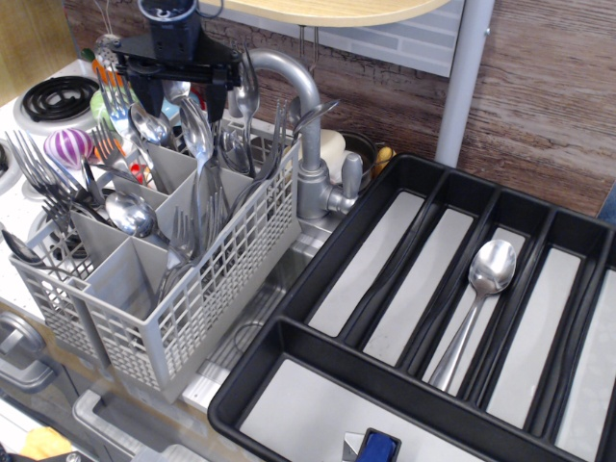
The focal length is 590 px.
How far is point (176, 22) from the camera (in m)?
0.41
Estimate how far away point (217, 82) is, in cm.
46.2
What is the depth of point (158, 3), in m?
0.41
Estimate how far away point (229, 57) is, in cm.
45.5
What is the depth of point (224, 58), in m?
0.45
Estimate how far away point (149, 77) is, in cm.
46.9
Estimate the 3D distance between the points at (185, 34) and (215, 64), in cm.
3.5
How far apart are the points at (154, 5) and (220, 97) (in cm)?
9.1
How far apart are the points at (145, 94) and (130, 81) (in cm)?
1.7
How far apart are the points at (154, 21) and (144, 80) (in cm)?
6.6
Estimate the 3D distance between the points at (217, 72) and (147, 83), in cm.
5.8
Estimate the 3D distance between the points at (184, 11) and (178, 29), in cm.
1.6
